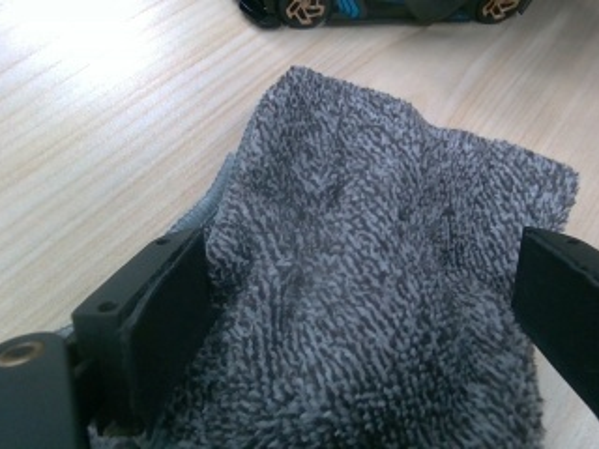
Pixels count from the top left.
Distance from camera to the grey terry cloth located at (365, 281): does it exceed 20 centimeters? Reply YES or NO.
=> NO
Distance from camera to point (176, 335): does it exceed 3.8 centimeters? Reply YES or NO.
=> YES
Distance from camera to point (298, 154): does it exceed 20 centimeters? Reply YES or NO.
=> NO
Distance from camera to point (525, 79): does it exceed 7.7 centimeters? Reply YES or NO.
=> YES
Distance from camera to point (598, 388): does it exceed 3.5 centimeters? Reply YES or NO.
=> YES
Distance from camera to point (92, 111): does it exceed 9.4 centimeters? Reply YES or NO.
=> YES
